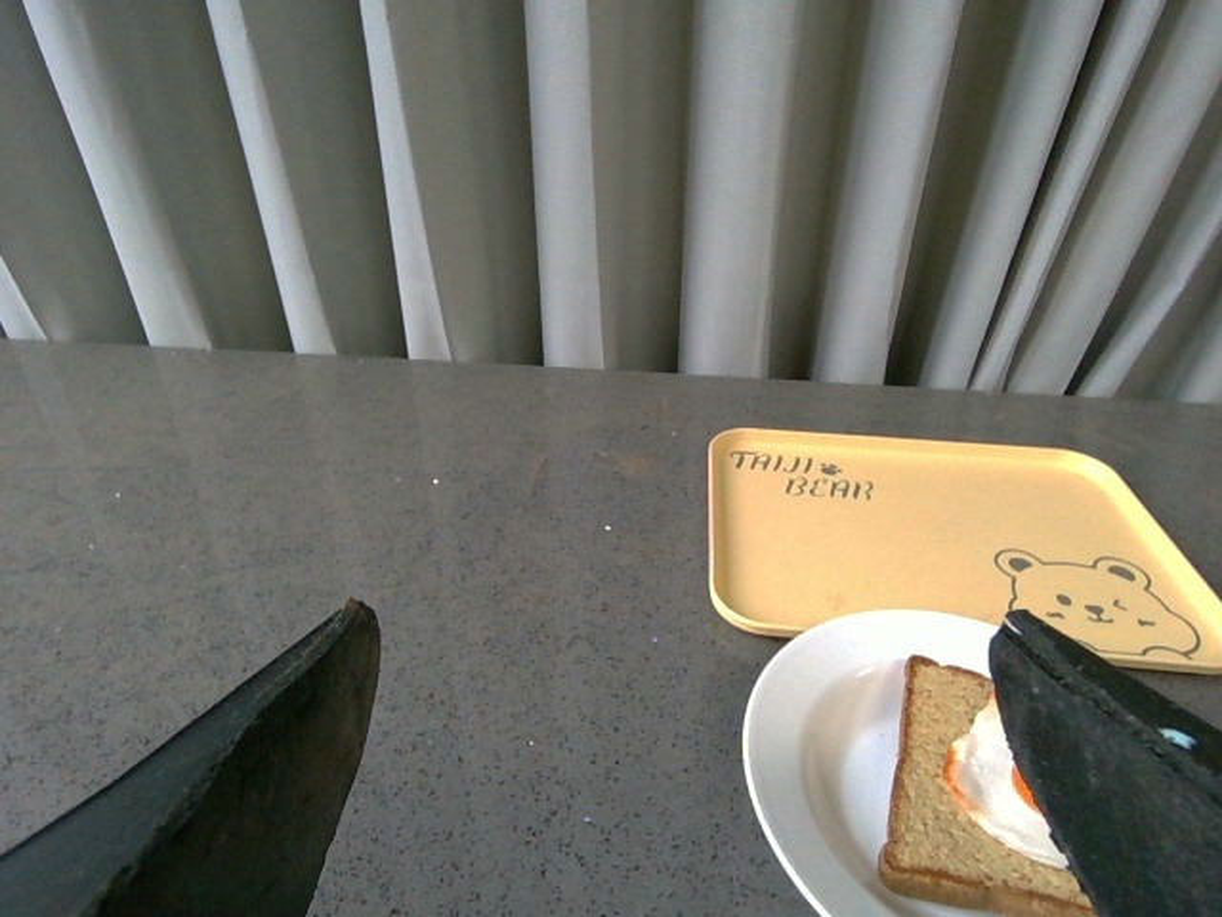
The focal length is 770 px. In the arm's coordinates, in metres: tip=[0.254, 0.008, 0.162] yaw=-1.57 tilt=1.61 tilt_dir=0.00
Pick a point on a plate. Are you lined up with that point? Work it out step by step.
Plate: at (812, 767)
Spot straight below the gripper: below the image
Error right in the image ≈ 0.091 m
Error up in the image ≈ 0.163 m
Image right, in the arm's axes = (cos(yaw), sin(yaw)) = (cos(-1.57), sin(-1.57)) = (0.001, -1.000)
Image up, in the arm's axes = (-sin(yaw), cos(yaw)) = (1.000, 0.001)
Move = error right × image right + error up × image up = 0.091 × (0.001, -1.000) + 0.163 × (1.000, 0.001) = (0.163, -0.091) m
New position = tip + move = (0.254, 0.008) + (0.163, -0.091) = (0.417, -0.083) m
Distance to move = √(0.163² + (-0.091)²) = 0.187 m
Lined up (within 0.02 m)? 0.187 ≥ 0.02, so no
